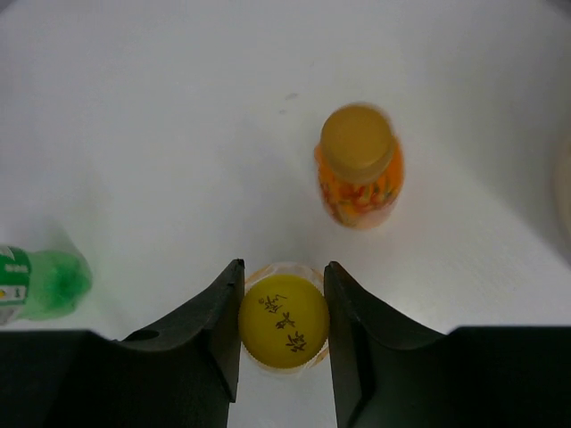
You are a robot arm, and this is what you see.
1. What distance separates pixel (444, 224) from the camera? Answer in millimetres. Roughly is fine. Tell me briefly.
Close to 281 millimeters.
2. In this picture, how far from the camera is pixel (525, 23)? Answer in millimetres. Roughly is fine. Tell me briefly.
The depth is 301 millimeters.
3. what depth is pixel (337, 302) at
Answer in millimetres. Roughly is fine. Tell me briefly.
It's 103 millimeters away.
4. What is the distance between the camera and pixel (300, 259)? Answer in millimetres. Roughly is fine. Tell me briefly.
Approximately 297 millimeters.
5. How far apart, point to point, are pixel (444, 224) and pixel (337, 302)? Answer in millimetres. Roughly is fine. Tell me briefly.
Looks like 209 millimeters.
